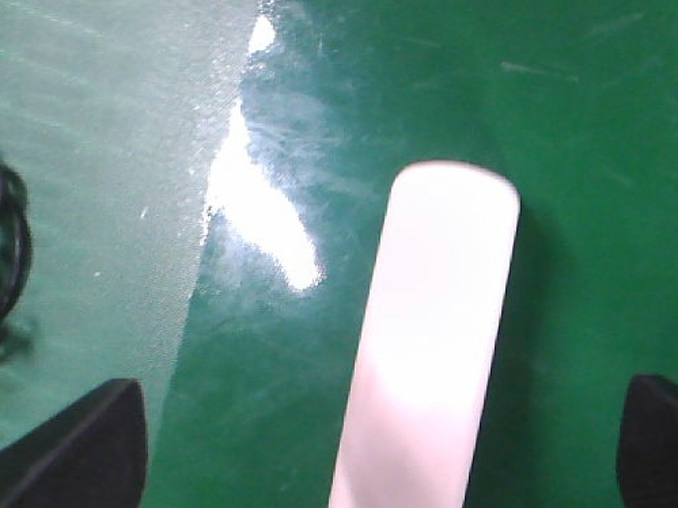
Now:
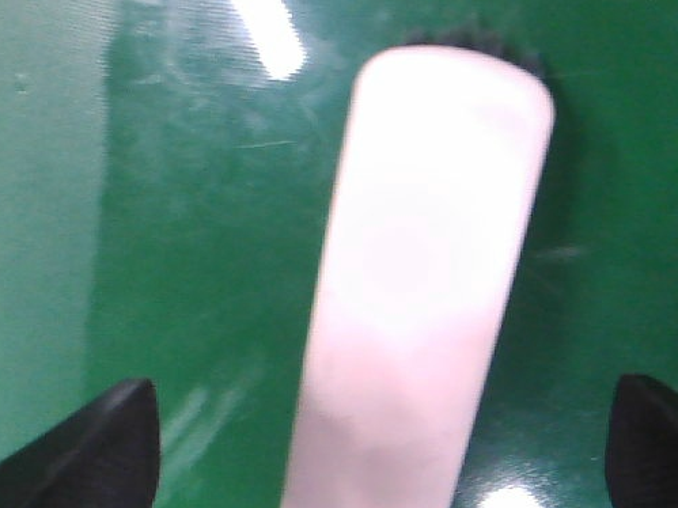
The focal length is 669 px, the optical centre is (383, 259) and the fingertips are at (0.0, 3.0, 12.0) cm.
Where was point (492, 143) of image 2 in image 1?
[479, 221]
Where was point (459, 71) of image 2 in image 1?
[457, 176]
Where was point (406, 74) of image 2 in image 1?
[425, 178]
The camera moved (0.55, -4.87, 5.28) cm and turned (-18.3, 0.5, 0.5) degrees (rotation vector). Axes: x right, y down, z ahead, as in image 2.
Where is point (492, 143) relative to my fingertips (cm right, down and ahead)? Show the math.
Same point in image 1: (479, 221)
Lens distortion: small
With the camera's turn undone = (479, 221) rotated by (18.3, -0.5, -0.5) degrees = (478, -6)
Parallax in y = -6 - 143 = -149 px
Pixels from centre = -6 - 259 = -265 px
Depth = (focal length * move down - pixels from centre * move ahead) / parallax = (669 * (-4.87) - (-265) * 5.28) / (-149) = (-3258.03 - (-1399.2)) / (-149) = -1858.83 / (-149) = 12.5 cm
Right of the camera = (x - centre x) * depth / focal length = (492 - 383) * 12.5 / 669 = 2.0 cm
Down from the camera = (y - centre y) * depth / focal length = (143 - 259) * 12.5 / 669 = -2.2 cm
Offset = (right, down, depth) - fingertips = (2.0, -2.2, 12.5) - (0.0, 3.0, 12.0) = (2.0, -5.2, 0.5) cm
Between the fingers? no
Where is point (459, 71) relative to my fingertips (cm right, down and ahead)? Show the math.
Same point in image 1: (457, 176)
Lens distortion: small
With the camera's turn undone = (457, 176) rotated by (18.3, -0.5, -0.5) degrees = (456, -59)
Parallax in y = -59 - 71 = -130 px
Pixels from centre = -59 - 259 = -318 px
Depth = (focal length * move down - pixels from centre * move ahead) / parallax = (669 * (-4.87) - (-318) * 5.28) / (-130) = (-3258.03 - (-1679.04)) / (-130) = -1578.99 / (-130) = 12.1 cm
Right of the camera = (x - centre x) * depth / focal length = (459 - 383) * 12.1 / 669 = 1.4 cm
Down from the camera = (y - centre y) * depth / focal length = (71 - 259) * 12.1 / 669 = -3.4 cm
Offset = (right, down, depth) - fingertips = (1.4, -3.4, 12.1) - (0.0, 3.0, 12.0) = (1.4, -6.4, 0.1) cm
Between the fingers? no
